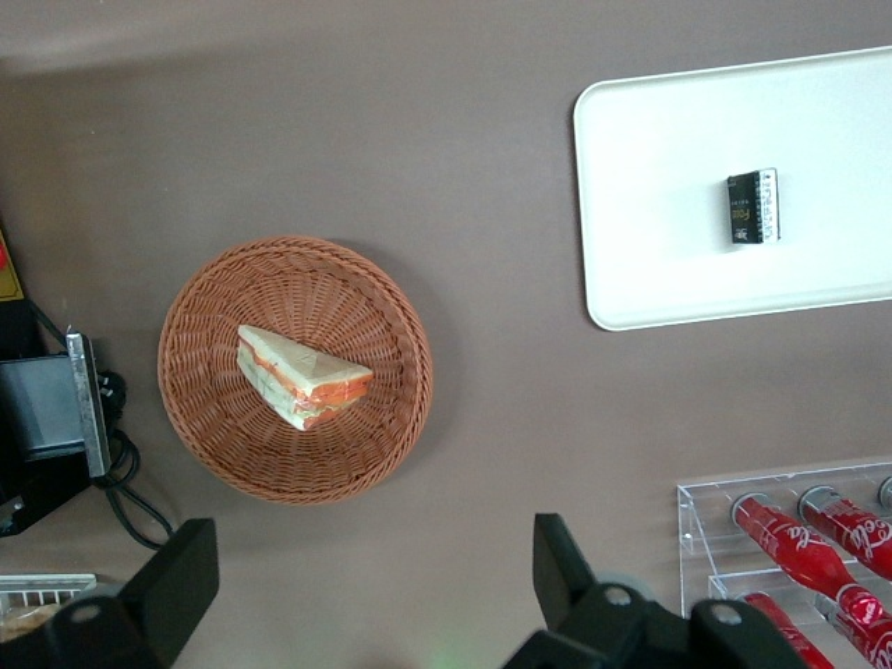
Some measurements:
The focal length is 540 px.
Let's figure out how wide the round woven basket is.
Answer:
0.291 metres.
